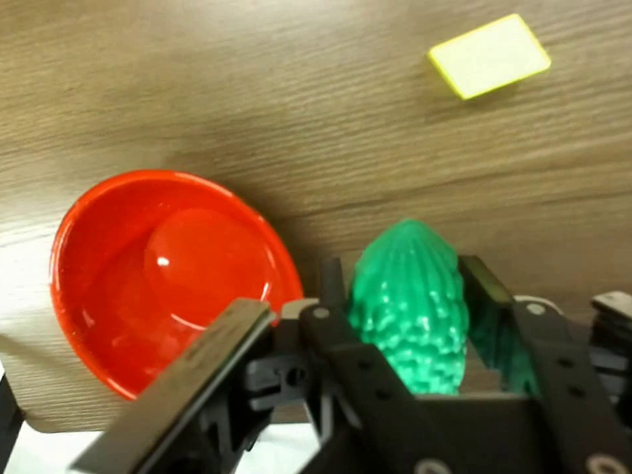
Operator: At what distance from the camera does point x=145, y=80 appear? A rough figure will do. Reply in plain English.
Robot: Maybe 295 millimeters.
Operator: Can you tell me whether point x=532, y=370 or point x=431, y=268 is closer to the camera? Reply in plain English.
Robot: I'd say point x=532, y=370.
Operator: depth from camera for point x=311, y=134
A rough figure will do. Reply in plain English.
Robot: About 285 millimeters from the camera.
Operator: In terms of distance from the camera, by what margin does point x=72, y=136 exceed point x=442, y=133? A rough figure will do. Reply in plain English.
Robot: By about 47 millimeters.
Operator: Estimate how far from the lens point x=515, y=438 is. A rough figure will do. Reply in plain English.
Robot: Looks like 85 millimeters.
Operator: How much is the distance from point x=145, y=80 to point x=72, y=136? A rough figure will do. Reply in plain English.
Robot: Just about 66 millimeters.
